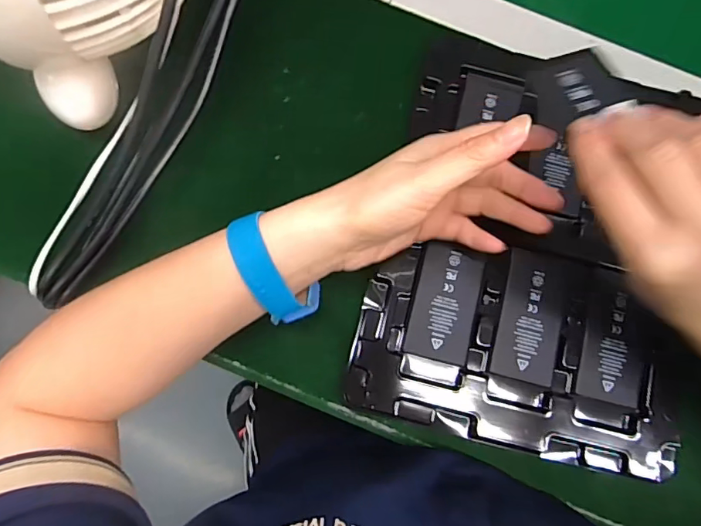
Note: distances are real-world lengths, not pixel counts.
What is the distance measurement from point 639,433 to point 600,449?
0.090 feet

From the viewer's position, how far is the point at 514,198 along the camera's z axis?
303 mm

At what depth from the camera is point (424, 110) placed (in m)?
0.364

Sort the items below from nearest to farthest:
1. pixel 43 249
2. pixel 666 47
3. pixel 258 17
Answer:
pixel 43 249, pixel 258 17, pixel 666 47

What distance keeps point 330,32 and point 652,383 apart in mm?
340

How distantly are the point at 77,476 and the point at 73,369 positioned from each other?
0.189 ft

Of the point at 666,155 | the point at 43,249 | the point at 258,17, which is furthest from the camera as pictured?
the point at 258,17

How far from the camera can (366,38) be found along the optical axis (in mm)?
385

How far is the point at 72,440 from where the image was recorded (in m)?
0.291

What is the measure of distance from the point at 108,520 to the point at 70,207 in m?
0.197

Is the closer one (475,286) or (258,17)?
(475,286)

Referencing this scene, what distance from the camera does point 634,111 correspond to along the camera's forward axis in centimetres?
23.2

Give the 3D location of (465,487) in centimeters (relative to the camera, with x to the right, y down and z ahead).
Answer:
(6.7, 13.1, 29.0)

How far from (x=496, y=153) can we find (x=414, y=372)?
15.7 centimetres

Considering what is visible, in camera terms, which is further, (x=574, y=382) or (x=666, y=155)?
(x=574, y=382)

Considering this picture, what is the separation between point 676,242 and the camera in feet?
0.651

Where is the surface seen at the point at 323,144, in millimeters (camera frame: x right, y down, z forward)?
(-19, -87, 371)

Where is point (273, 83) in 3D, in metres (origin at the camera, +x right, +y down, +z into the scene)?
(-0.056, -0.132, 0.372)

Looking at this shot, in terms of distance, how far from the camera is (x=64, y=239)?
0.338m

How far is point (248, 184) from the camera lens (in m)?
0.360

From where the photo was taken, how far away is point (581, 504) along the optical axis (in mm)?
326

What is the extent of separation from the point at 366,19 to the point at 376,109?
75mm

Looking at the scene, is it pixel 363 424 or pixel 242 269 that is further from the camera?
pixel 363 424
